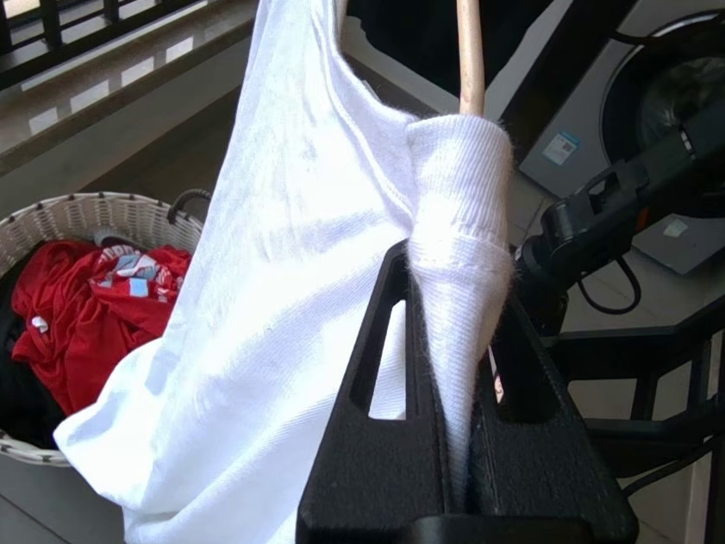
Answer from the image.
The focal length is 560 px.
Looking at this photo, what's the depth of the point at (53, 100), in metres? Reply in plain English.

I'd estimate 0.96 m.

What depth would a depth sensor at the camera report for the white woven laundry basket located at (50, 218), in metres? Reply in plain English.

Roughly 0.79 m from the viewpoint.

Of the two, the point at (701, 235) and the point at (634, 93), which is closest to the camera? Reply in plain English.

The closer one is the point at (634, 93).

